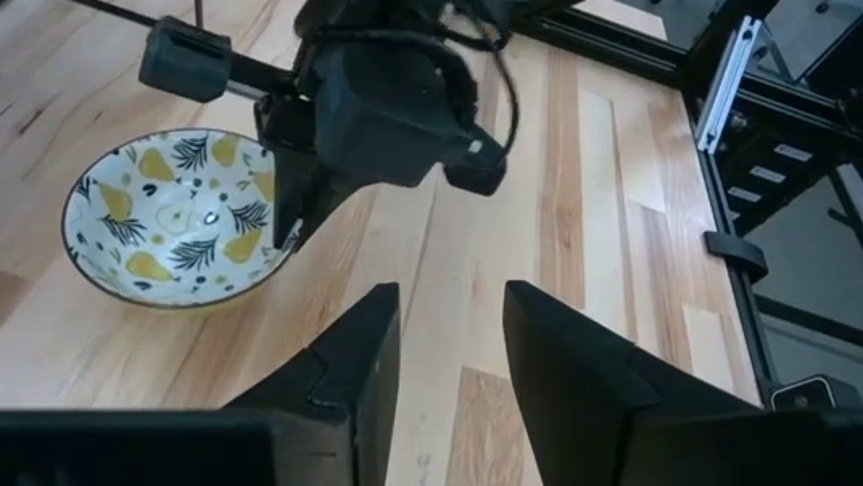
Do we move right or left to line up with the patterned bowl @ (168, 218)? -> Left
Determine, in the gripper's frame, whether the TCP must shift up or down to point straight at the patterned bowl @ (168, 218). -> Down
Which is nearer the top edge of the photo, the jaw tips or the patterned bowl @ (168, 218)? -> The patterned bowl @ (168, 218)
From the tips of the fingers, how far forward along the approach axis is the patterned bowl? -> About 208 millimetres
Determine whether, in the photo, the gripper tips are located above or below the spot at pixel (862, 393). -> Above
